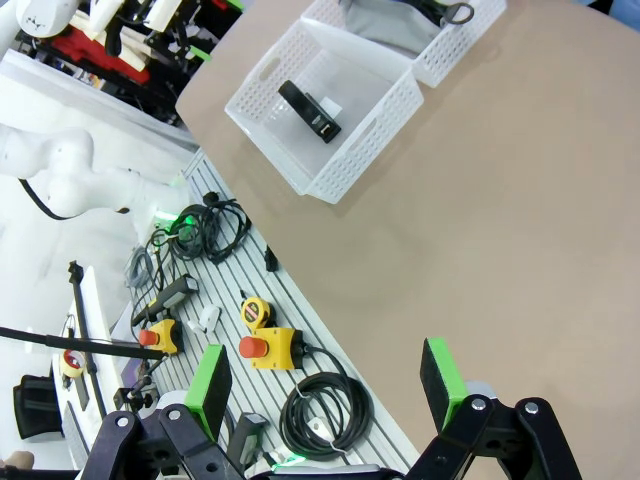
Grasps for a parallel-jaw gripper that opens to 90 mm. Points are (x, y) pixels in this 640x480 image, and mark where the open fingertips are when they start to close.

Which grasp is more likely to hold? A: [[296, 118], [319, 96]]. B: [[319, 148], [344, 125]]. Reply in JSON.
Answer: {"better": "A", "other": "off_balance"}

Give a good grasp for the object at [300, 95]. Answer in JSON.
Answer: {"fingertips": [[300, 123], [324, 100]]}

